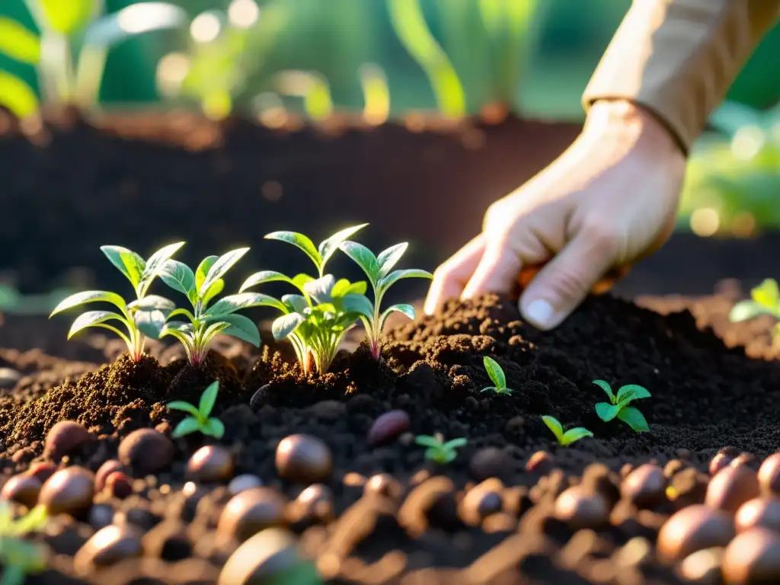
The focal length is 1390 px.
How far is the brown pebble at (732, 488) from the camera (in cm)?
51.2
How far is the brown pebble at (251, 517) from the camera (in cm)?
49.3
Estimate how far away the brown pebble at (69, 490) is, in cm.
52.0
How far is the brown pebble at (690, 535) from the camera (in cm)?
47.8
